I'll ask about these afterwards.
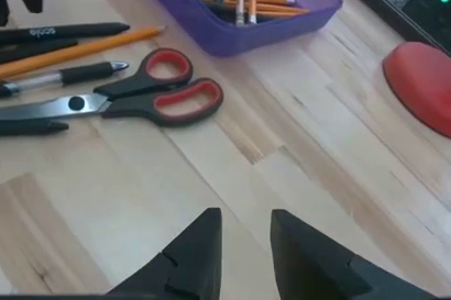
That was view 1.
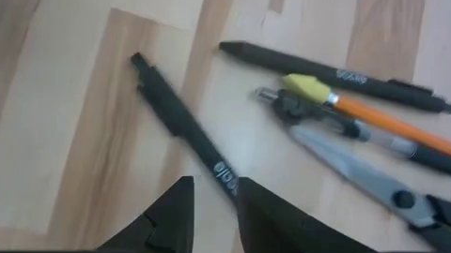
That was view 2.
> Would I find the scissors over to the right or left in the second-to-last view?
left
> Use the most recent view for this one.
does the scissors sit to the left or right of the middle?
right
